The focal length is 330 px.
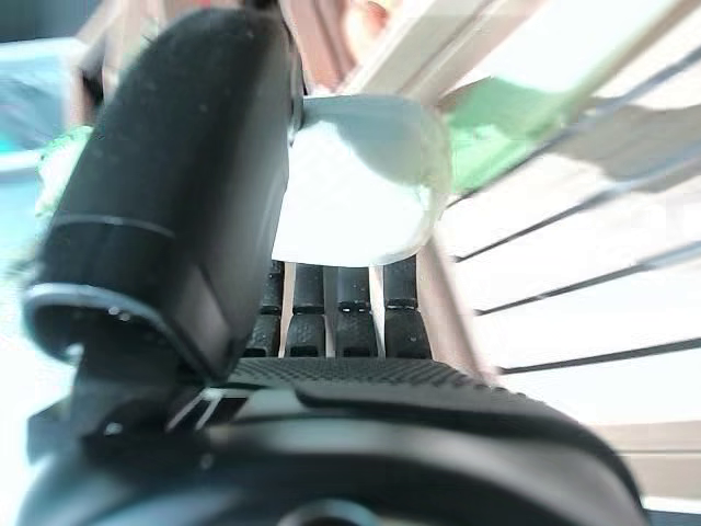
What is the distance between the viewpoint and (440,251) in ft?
1.413

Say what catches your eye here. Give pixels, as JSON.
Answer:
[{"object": "pale stalk", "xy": [362, 182]}]
